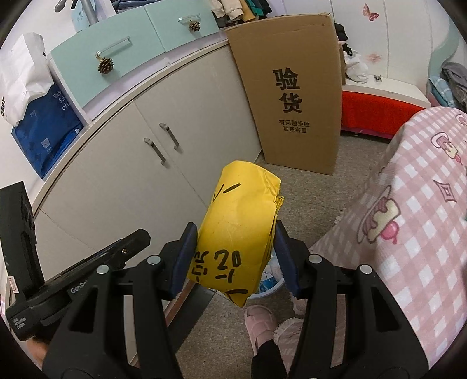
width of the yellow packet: 0.046 meters.
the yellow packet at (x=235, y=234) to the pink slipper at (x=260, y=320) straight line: 0.541 meters.
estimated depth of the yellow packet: 0.101 meters.
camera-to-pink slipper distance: 0.436 meters.
